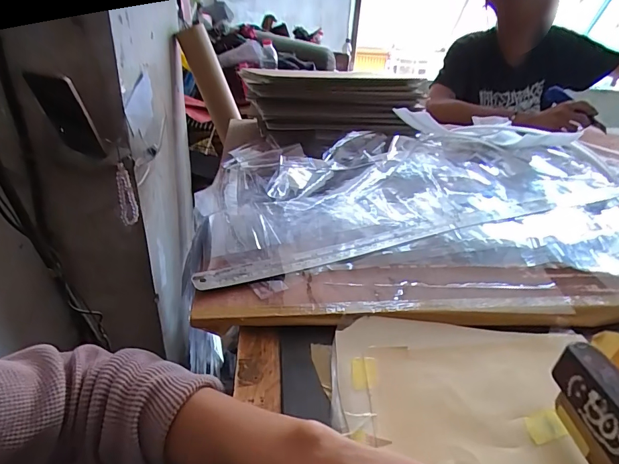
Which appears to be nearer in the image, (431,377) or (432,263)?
(431,377)

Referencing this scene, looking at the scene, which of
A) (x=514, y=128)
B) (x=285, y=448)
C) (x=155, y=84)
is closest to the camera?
(x=285, y=448)

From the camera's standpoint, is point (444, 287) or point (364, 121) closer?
point (444, 287)

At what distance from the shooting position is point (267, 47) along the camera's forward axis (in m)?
1.381

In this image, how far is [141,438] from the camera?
25.3 centimetres

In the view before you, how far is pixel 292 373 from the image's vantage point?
0.319 metres

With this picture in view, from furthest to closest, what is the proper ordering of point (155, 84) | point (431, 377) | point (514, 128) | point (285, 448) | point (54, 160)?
1. point (155, 84)
2. point (514, 128)
3. point (54, 160)
4. point (431, 377)
5. point (285, 448)

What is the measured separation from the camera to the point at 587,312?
1.241 feet

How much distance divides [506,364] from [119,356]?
0.308 m

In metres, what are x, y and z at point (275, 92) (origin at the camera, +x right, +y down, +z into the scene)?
(-0.061, -0.250, 0.724)

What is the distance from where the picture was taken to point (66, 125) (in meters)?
0.663

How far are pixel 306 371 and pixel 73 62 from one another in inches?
26.26

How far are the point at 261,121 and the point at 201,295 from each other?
515 mm

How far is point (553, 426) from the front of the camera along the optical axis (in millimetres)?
285

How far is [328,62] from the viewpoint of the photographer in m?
1.593

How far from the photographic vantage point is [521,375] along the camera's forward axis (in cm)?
32.2

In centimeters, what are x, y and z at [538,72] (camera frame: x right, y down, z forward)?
(66.7, -46.5, 117.0)

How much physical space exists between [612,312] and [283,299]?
310 mm

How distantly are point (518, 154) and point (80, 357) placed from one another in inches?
29.45

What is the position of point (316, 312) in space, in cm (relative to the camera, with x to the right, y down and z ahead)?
(0.7, 7.1, 35.3)

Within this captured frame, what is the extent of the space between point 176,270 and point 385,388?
80.4 cm

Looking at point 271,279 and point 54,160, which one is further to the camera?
point 54,160

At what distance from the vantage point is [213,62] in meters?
0.986
